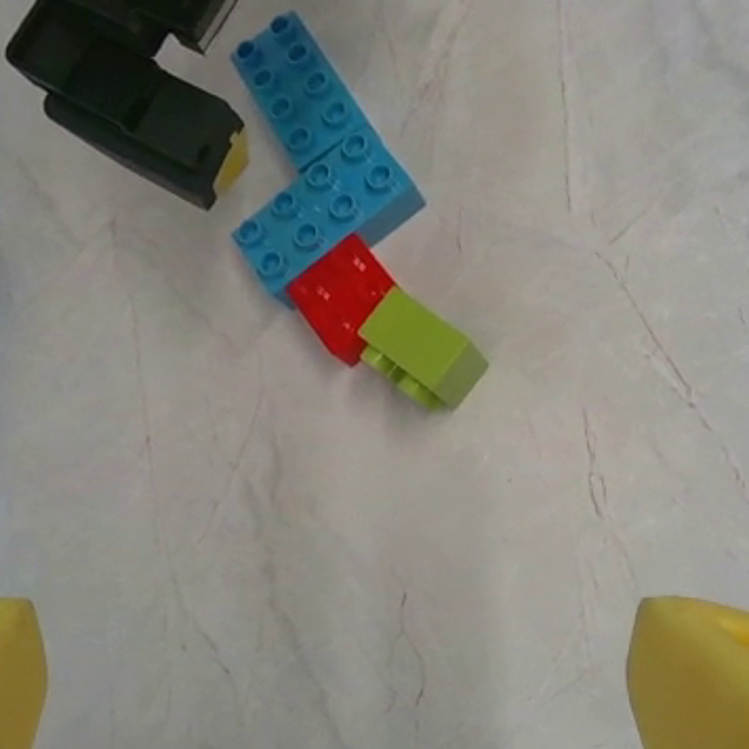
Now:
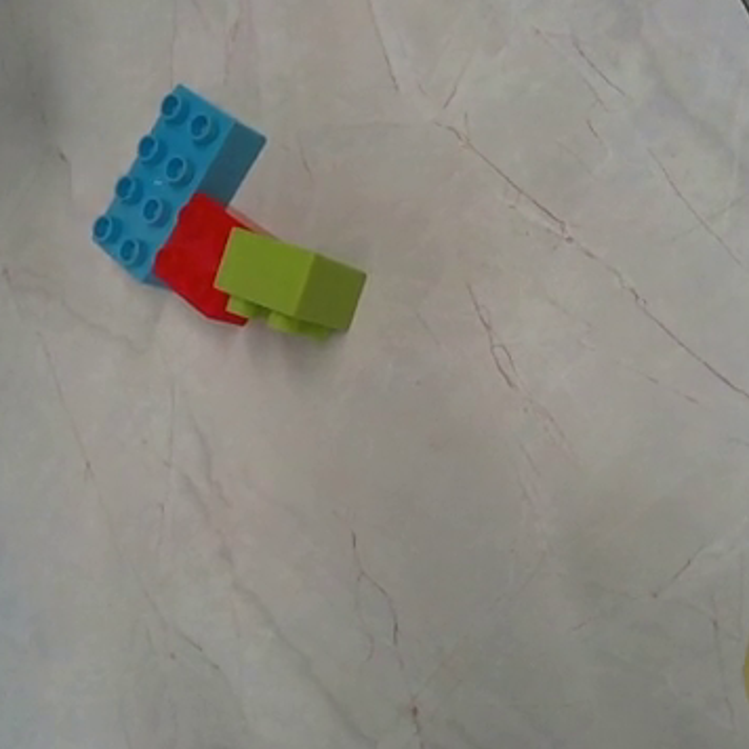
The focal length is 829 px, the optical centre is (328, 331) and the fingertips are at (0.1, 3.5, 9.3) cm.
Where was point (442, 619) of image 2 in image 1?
[469, 699]
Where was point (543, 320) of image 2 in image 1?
[645, 467]
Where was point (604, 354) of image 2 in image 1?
[693, 516]
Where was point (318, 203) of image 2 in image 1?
[461, 282]
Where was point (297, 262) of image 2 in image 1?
[451, 343]
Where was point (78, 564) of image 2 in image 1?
[109, 529]
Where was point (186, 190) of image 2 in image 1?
[344, 227]
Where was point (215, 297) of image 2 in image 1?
[350, 340]
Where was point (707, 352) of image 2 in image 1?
out of view
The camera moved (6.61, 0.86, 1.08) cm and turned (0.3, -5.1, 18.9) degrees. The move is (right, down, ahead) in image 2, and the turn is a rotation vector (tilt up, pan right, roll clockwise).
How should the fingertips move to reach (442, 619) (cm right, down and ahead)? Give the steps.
Match in image 1: (469, 699)
Lens distortion: small
Corrected for the turn = (469, 699) rotated by (-0.3, 5.1, -18.9) degrees = (662, 634)
Disparity in x = 662 - 442 = 220 px
Pixels from centre = 662 - 328 = 334 px
Depth = (focal length × move right - pixels from centre × move ahead) / disparity = (829 × 6.61 - 334 × 1.08) / 220 = (5479.69 - 360.72) / 220 = 5118.97 / 220 = 23.3 cm
Right of the camera = (x - centre x) × depth / focal length = (442 - 328) × 23.3 / 829 = 3.2 cm
Down from the camera = (y - centre y) × depth / focal length = (619 - 331) × 23.3 / 829 = 8.1 cm
Offset = (right, down, depth) - fingertips = (3.2, 8.1, 23.3) - (0.1, 3.5, 9.3) = (3.1, 4.6, 14.0) cm
Between the fingers? no
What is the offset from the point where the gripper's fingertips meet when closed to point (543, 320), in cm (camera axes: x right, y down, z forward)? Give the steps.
Match in image 1: (645, 467)
Lens distortion: small
Corrected for the turn = (645, 467) rotated by (-0.3, 5.1, -18.9) degrees = (761, 350)
Disparity in x = 761 - 543 = 218 px
Pixels from centre = 761 - 328 = 433 px
Depth = (focal length × move right - pixels from centre × move ahead) / disparity = (829 × 6.61 - 433 × 1.08) / 218 = (5479.69 - 467.64) / 218 = 5012.05 / 218 = 23.0 cm
Right of the camera = (x - centre x) × depth / focal length = (543 - 328) × 23.0 / 829 = 6.0 cm
Down from the camera = (y - centre y) × depth / focal length = (320 - 331) × 23.0 / 829 = -0.3 cm
Offset = (right, down, depth) - fingertips = (6.0, -0.3, 23.0) - (0.1, 3.5, 9.3) = (5.9, -3.8, 13.7) cm
Between the fingers? no
